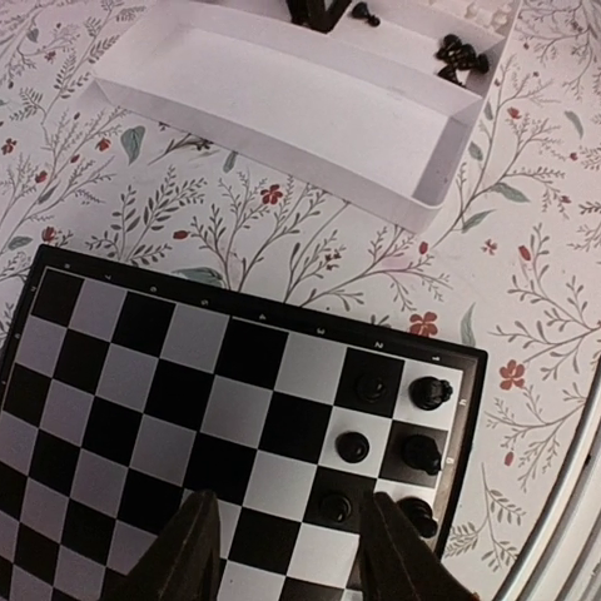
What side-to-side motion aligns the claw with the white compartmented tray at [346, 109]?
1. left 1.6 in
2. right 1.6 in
2
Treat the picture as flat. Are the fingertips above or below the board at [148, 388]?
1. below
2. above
1
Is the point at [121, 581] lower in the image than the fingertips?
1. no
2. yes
2
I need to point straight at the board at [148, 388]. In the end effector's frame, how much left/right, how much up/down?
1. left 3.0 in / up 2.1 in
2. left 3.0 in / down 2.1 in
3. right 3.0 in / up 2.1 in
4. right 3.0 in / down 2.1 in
2
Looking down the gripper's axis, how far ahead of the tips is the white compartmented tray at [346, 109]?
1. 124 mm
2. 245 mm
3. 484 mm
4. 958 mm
2
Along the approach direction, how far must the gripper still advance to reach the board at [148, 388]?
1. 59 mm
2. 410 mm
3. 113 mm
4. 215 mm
3
